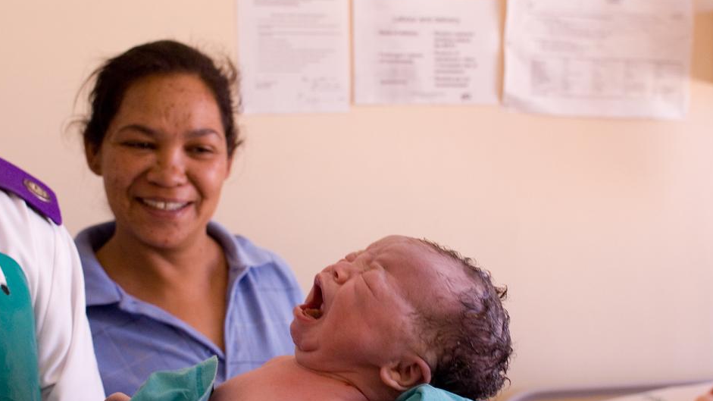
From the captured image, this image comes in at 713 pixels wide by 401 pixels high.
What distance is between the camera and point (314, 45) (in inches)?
87.6

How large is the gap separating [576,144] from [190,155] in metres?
1.26

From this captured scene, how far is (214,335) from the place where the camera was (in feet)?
5.65

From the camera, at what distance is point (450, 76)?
2.33m

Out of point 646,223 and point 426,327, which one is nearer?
point 426,327

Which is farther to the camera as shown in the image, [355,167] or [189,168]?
[355,167]

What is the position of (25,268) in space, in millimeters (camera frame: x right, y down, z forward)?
(-466, 96, 1144)

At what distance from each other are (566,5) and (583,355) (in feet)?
3.50

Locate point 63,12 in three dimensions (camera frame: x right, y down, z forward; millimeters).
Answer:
(-746, -478, 2070)

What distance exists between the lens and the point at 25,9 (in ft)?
6.72

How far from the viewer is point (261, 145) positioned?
2226mm

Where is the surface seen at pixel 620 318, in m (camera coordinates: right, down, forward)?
(0.83, 0.37, 2.52)

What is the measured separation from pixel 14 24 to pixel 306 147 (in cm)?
80

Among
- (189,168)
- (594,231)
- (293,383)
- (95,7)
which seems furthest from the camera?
(594,231)

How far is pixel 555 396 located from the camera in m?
2.48

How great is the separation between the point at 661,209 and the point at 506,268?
0.55 metres

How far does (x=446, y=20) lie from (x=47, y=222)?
142 cm

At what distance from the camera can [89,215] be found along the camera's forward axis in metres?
2.15

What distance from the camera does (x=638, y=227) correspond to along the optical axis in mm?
2502

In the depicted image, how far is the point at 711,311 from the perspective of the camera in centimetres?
256

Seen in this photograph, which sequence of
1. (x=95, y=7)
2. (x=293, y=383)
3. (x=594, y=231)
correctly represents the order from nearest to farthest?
1. (x=293, y=383)
2. (x=95, y=7)
3. (x=594, y=231)

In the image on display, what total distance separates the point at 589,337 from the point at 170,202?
145 cm

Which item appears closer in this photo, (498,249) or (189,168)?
(189,168)
